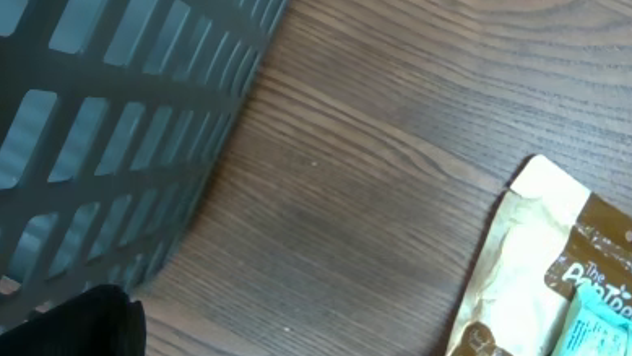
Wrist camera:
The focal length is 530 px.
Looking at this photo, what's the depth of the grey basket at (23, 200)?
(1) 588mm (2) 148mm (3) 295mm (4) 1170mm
2
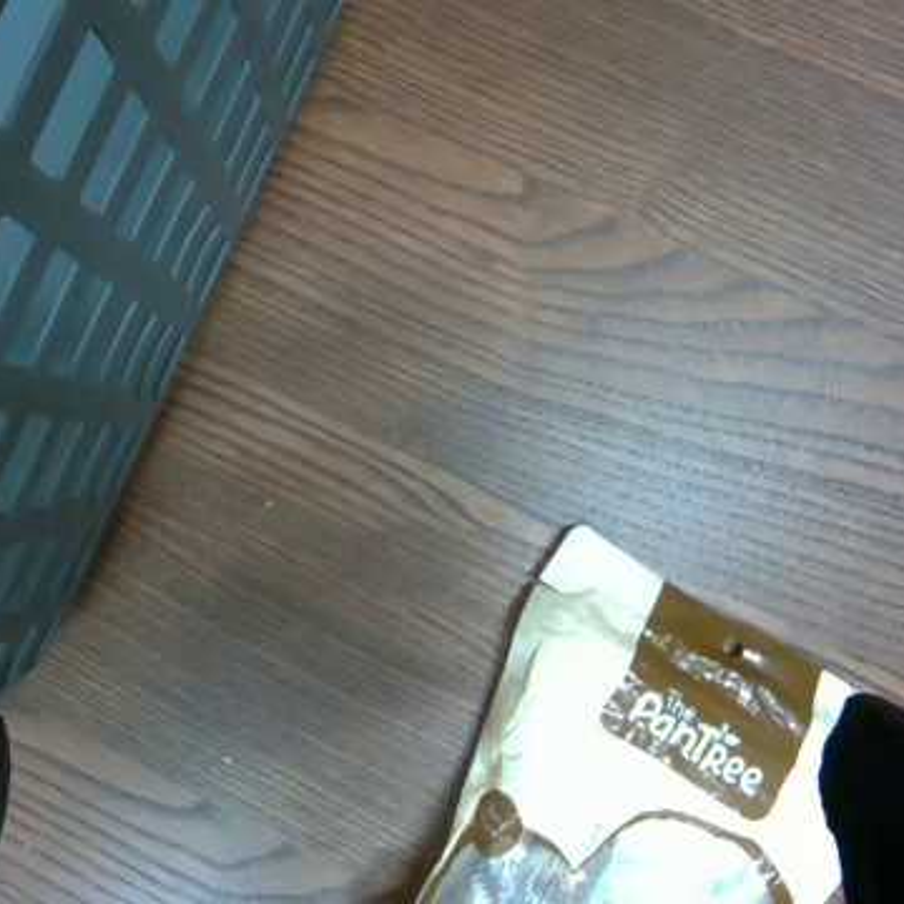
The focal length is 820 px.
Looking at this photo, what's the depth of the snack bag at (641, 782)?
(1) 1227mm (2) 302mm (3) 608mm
2
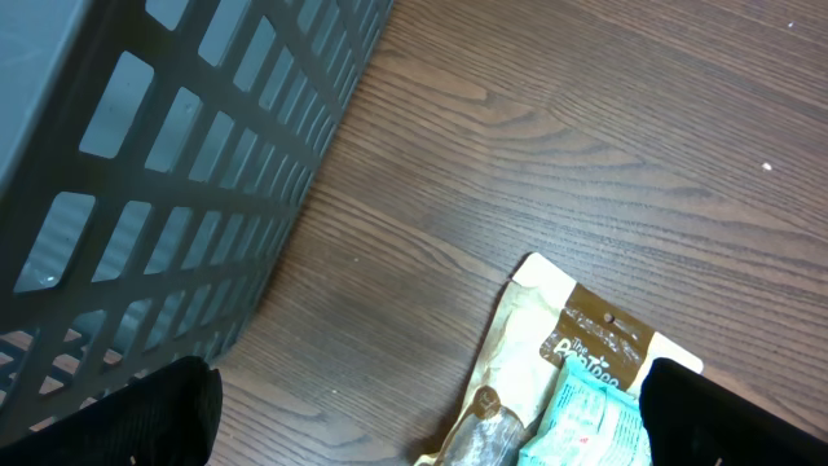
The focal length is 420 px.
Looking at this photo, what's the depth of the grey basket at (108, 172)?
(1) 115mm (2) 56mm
1
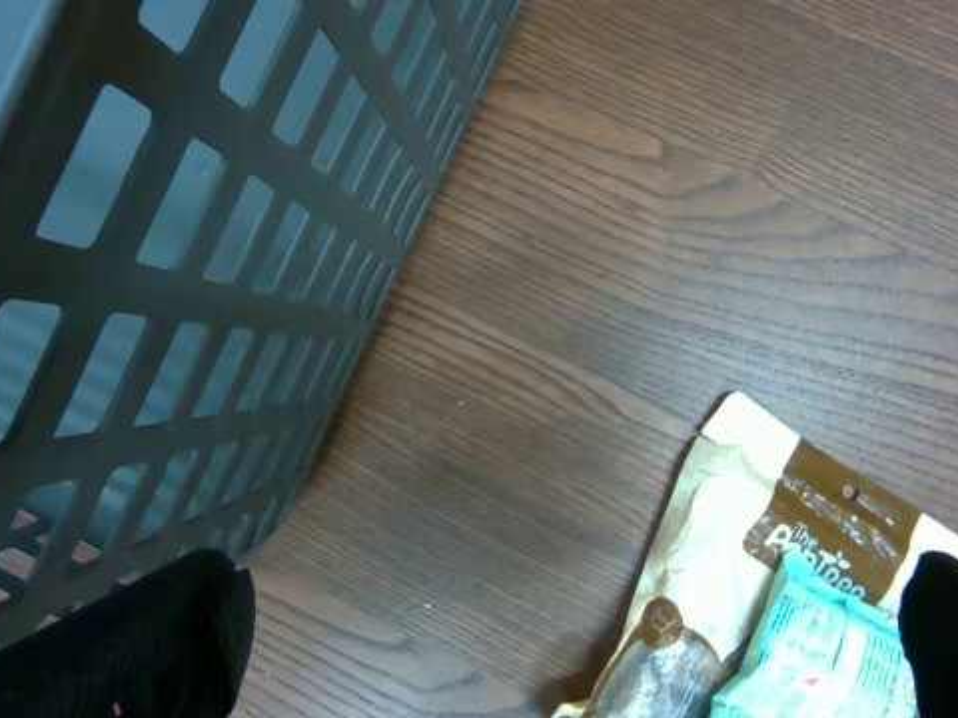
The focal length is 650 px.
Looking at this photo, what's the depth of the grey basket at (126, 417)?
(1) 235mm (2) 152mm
2
